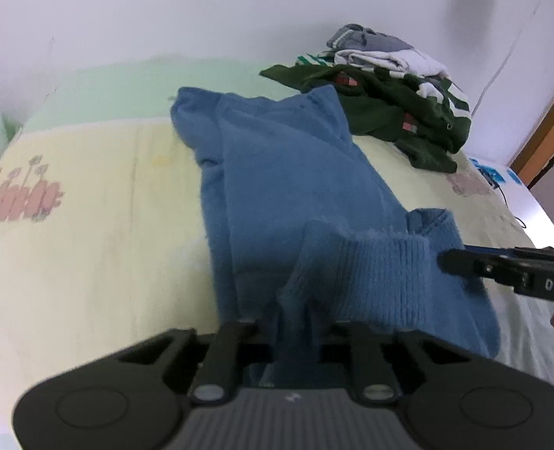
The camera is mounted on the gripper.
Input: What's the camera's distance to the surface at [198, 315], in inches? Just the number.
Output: 6.8
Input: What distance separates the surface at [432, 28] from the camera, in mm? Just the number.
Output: 489
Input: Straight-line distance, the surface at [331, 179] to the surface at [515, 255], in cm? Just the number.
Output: 17.2
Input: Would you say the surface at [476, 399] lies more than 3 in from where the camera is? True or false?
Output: False
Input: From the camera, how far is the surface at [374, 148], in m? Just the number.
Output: 0.377
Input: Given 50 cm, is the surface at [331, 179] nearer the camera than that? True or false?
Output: True
